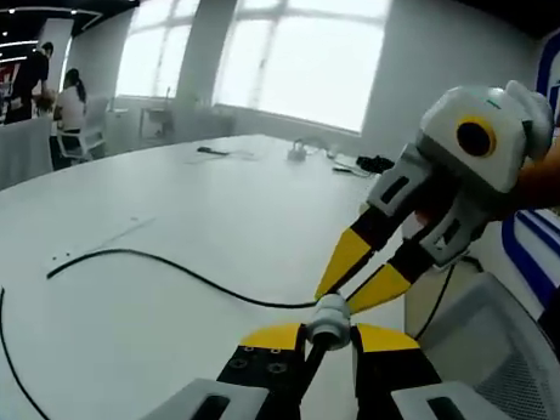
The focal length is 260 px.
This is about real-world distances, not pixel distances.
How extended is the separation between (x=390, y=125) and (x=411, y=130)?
190mm

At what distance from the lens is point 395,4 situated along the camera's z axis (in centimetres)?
162.9

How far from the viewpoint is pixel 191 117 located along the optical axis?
2000mm

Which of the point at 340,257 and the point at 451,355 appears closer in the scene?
the point at 340,257

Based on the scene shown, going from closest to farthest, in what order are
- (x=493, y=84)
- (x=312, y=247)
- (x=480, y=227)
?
1. (x=480, y=227)
2. (x=312, y=247)
3. (x=493, y=84)

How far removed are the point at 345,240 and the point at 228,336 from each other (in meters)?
0.25

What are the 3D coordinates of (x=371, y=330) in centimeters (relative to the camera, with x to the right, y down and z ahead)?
(3.6, 5.1, 9.4)

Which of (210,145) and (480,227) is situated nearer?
(480,227)

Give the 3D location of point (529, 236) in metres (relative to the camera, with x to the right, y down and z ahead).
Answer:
(1.789, 0.202, 1.206)

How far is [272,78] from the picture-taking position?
242.7cm

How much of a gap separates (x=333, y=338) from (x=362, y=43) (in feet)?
8.28

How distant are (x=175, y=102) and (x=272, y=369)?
366.0cm

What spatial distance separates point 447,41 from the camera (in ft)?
5.03

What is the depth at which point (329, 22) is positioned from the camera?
6.528 feet

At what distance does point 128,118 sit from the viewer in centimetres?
300.0

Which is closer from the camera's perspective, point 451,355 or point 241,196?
point 451,355

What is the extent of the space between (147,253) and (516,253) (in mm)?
2245

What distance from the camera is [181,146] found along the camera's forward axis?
132.6cm

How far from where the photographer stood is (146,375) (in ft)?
0.76

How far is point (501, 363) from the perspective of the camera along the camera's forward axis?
0.558 feet

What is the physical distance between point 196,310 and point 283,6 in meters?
2.92

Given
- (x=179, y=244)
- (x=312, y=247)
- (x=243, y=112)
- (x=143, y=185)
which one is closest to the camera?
(x=179, y=244)

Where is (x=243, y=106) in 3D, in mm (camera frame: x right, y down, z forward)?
(-436, -1135, 2670)
